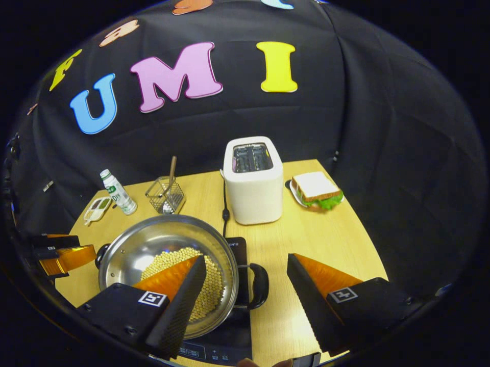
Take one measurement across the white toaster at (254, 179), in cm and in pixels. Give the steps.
Actual size ~ 11.1 cm
Endpoints: (225, 183), (282, 177)
Size in the image = sqrt((282 - 225)**2 + (183 - 177)**2) = 57 px
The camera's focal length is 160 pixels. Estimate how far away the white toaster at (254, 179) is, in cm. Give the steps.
Depth = focal length * actual size / size in the image = 160 * 11.1 / 57 = 31.2 cm
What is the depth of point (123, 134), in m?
0.58
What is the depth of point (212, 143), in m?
0.69
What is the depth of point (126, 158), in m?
0.66
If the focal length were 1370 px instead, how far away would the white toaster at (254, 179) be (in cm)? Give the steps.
Depth = focal length * actual size / size in the image = 1370 * 11.1 / 57 = 266.8 cm
